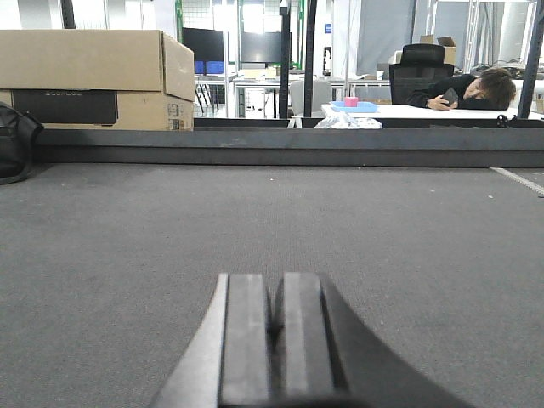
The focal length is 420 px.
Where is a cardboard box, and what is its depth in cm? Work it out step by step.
Pixel: (112, 78)
Edges: (97, 30), (97, 127)
Size in pixels = 127 - 30 = 97 px
Actual size ~ 20.8 cm
Depth = focal length * actual size / size in pixels = 420 * 20.8 / 97 = 90.1 cm
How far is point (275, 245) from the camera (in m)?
0.54
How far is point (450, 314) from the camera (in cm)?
39.5
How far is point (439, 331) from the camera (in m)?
0.37
